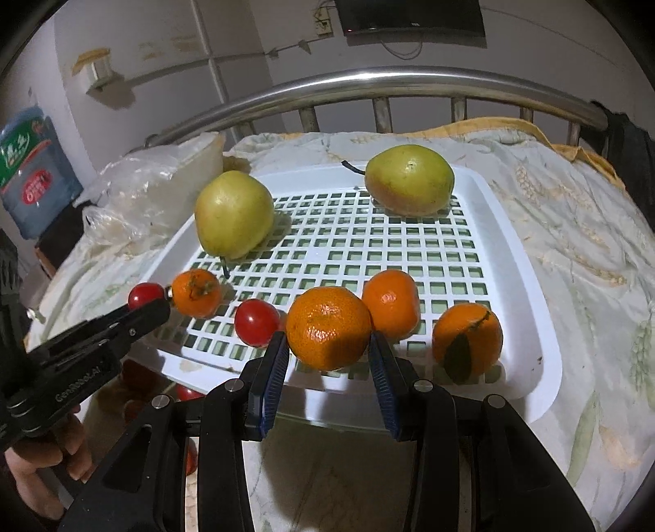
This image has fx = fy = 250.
the depth move for the white perforated plastic tray at pixel 330,235 to reach the orange at pixel 328,322, relative to the camera, is closer
The orange at pixel 328,322 is the target; the vertical direction the white perforated plastic tray at pixel 330,235 needs to travel in the image is down.
